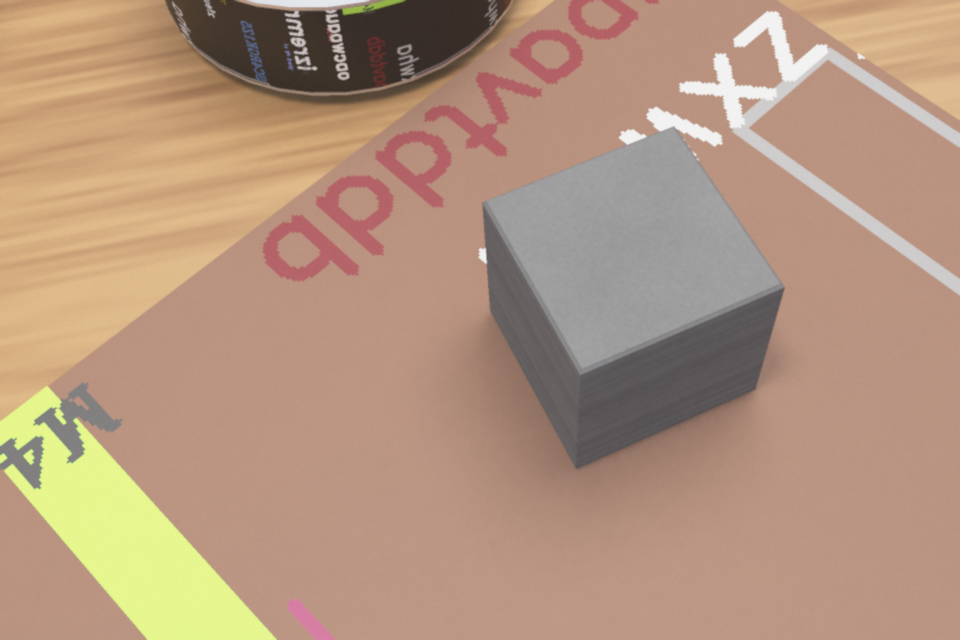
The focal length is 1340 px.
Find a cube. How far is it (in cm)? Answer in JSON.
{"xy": [628, 294], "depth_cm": 22.2}
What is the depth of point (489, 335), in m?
0.263
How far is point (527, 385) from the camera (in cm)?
25.7
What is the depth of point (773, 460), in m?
0.247
